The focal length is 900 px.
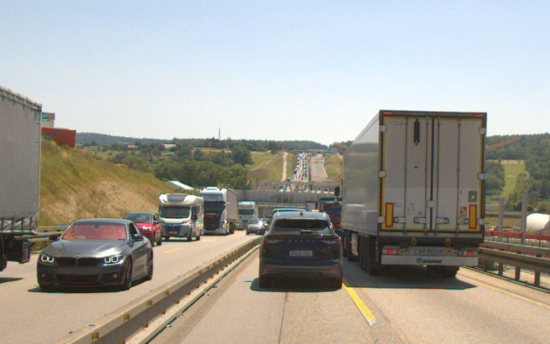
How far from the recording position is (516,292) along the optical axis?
1878cm

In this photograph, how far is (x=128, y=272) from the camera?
60.8ft

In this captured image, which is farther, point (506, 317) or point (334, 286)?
point (334, 286)

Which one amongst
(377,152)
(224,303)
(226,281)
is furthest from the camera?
(377,152)

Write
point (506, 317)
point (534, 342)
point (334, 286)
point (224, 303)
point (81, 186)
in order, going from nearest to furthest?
point (534, 342) → point (506, 317) → point (224, 303) → point (334, 286) → point (81, 186)

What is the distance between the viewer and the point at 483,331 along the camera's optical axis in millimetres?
12062

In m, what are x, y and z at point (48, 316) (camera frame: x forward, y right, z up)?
(13.41, -3.34, -2.04)

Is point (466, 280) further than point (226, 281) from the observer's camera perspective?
Yes

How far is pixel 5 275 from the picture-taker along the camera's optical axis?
19.5 m

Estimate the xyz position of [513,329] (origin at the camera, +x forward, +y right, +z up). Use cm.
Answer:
(1237, 335, -210)

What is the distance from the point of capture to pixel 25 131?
2052 cm

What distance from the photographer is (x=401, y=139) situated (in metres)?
21.2

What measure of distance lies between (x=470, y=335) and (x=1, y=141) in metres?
11.3

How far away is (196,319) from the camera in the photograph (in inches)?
527

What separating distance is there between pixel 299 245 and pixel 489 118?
19.1 ft

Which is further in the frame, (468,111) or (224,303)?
(468,111)

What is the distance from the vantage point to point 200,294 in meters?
16.3

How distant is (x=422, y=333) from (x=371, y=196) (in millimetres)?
11924

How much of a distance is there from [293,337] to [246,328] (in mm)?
1115

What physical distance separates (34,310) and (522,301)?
29.0 feet

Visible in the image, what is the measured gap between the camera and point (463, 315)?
1408 cm

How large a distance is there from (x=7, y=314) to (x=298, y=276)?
6.57 metres

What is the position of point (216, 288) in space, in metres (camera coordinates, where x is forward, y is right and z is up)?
(18.89, -1.22, -2.34)
